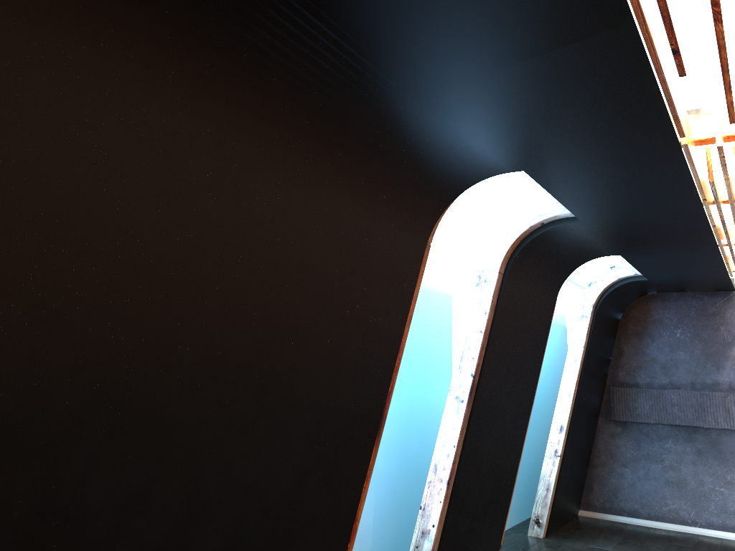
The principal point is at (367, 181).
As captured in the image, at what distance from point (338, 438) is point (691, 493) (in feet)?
22.7

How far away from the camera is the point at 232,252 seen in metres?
2.66

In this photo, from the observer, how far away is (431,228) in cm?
404

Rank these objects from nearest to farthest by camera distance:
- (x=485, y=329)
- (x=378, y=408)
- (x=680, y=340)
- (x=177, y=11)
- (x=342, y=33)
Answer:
(x=177, y=11), (x=342, y=33), (x=378, y=408), (x=485, y=329), (x=680, y=340)

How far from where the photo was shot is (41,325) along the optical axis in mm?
2022

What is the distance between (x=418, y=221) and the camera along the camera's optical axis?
3.89 m

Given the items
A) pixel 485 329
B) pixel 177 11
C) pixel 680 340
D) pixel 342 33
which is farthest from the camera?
pixel 680 340

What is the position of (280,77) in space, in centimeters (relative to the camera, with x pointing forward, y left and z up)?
(254, 35, 42)

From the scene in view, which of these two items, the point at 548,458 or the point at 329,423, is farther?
the point at 548,458

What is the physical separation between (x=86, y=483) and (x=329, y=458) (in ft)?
5.07

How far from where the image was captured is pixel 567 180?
3.98 m

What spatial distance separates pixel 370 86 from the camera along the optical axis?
277cm

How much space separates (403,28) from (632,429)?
835 centimetres

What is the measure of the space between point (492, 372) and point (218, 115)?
12.4ft

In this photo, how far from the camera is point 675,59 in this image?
2.19 m

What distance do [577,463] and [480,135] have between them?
6729 millimetres

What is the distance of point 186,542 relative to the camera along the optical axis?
2.68m

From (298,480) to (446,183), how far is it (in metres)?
1.84

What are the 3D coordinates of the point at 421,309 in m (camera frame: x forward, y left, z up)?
(6.50, -0.56, -1.33)

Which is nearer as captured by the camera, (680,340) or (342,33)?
(342,33)

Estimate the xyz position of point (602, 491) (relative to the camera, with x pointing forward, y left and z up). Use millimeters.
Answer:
(8725, -3258, -4299)

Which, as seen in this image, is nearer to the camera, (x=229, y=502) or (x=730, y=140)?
(x=229, y=502)

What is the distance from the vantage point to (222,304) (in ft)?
8.71
